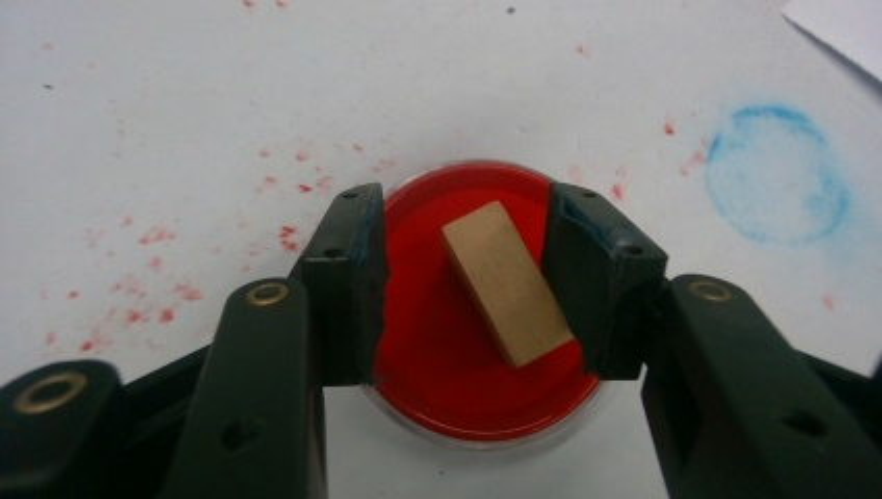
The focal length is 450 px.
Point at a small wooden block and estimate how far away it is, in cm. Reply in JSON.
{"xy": [504, 283], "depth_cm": 10.4}
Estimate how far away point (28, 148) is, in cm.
14.9
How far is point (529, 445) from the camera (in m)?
0.13
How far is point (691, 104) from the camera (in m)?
0.15
